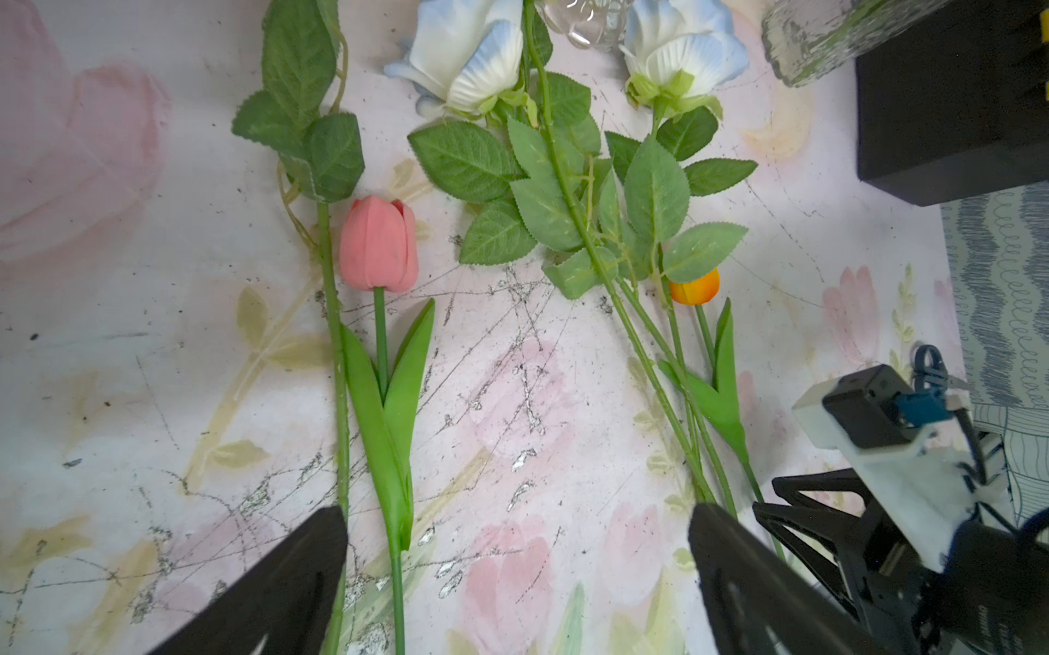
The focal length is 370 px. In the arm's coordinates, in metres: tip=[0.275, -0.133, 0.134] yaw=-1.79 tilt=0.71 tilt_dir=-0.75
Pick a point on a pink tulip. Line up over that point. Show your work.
Pink tulip: at (377, 249)
Where the gripper would land: (432, 443)
Error right in the picture ≈ -0.033 m
Error up in the picture ≈ 0.090 m
Picture right, in the arm's axes = (cos(yaw), sin(yaw)) = (cos(-1.79), sin(-1.79)) = (-0.217, -0.976)
Picture up, in the arm's axes = (-sin(yaw), cos(yaw)) = (0.976, -0.217)
Move = error right × picture right + error up × picture up = -0.033 × (-0.217, -0.976) + 0.090 × (0.976, -0.217) = (0.095, 0.013) m
Target = tip + move = (0.275, -0.133) + (0.095, 0.013) = (0.370, -0.120) m
Distance to move = √(0.095² + 0.013²) = 0.096 m
Already lined up (within 0.02 m)? 0.096 ≥ 0.02, so no
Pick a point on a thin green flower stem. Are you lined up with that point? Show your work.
Thin green flower stem: at (548, 126)
Where the gripper would land: (432, 443)
Error right in the picture ≈ 0.058 m
Error up in the picture ≈ 0.173 m
Picture right, in the arm's axes = (cos(yaw), sin(yaw)) = (cos(-1.79), sin(-1.79)) = (-0.217, -0.976)
Picture up, in the arm's axes = (-sin(yaw), cos(yaw)) = (0.976, -0.217)
Move = error right × picture right + error up × picture up = 0.058 × (-0.217, -0.976) + 0.173 × (0.976, -0.217) = (0.156, -0.094) m
Target = tip + move = (0.275, -0.133) + (0.156, -0.094) = (0.431, -0.227) m
Distance to move = √(0.156² + (-0.094)²) = 0.182 m
Lined up (within 0.02 m)? 0.182 ≥ 0.02, so no
